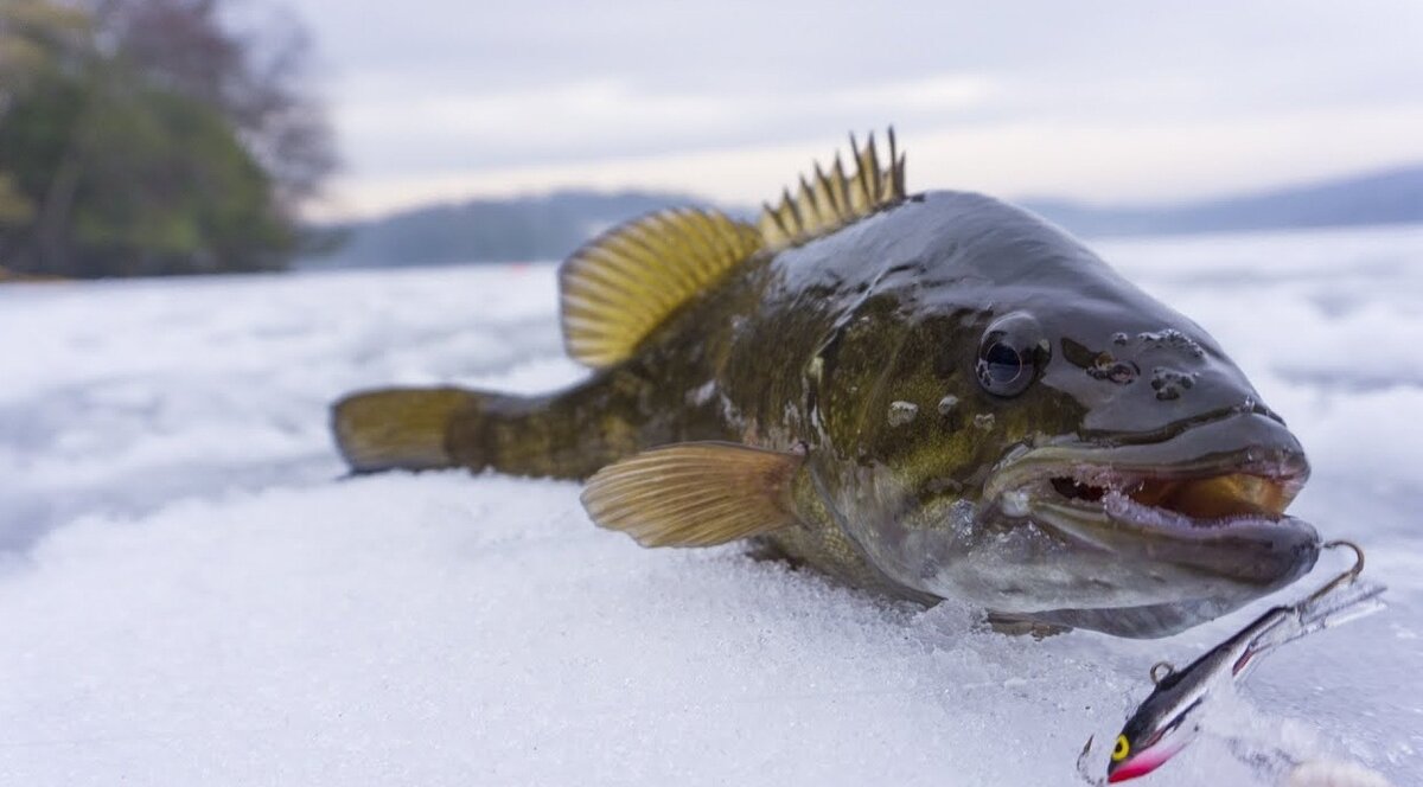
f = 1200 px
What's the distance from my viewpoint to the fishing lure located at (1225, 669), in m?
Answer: The depth is 0.220 m.
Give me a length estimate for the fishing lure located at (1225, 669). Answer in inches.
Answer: Somewhere around 2.5 in.
